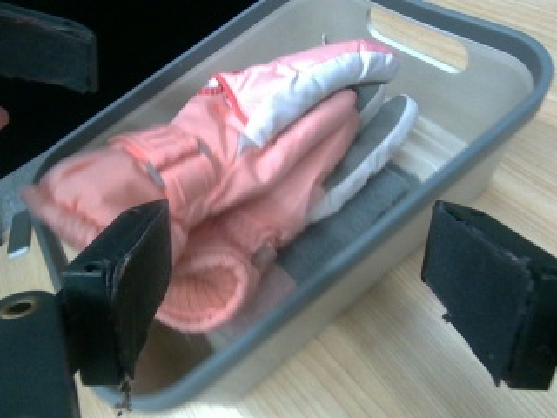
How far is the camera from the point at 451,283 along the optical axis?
8.9 cm

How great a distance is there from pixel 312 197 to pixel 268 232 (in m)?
0.03

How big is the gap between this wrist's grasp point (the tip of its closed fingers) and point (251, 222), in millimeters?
75

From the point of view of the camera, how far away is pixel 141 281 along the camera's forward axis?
0.07 metres

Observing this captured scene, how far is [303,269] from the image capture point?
241mm

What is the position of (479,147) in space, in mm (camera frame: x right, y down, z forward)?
(89, -27, 171)

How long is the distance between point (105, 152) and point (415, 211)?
0.436 ft

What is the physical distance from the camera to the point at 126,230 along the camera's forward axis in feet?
0.25

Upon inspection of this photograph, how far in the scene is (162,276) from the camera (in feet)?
0.28

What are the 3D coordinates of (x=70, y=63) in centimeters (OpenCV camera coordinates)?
(-7.9, -5.5, 13.9)

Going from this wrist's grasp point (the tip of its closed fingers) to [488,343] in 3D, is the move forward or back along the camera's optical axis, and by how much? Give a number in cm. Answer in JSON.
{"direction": "back", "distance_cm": 3.5}

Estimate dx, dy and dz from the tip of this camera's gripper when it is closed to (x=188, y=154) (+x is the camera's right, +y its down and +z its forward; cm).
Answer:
(-4.0, -2.9, 4.1)

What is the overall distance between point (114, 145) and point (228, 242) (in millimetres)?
67

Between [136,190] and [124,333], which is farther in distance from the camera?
[136,190]

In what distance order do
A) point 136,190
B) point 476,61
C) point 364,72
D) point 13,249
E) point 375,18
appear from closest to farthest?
1. point 136,190
2. point 364,72
3. point 476,61
4. point 375,18
5. point 13,249

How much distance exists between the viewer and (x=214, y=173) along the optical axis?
0.16 metres

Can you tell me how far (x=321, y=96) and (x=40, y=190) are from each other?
132 millimetres

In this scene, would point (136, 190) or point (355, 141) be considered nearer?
point (136, 190)

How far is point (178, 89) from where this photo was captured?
0.900ft

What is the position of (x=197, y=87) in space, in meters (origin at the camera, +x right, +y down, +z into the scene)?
(-0.061, -0.091, 0.281)

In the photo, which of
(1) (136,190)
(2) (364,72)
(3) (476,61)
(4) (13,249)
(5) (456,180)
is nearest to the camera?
(1) (136,190)

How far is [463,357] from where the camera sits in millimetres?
207

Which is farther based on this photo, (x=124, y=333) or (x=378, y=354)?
(x=378, y=354)

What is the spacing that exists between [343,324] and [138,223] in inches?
7.05

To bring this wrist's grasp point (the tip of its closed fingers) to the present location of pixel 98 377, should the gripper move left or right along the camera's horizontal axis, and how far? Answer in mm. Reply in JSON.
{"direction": "left", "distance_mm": 34}

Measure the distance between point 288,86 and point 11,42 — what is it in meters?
0.11

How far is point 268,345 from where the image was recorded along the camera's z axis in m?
0.19
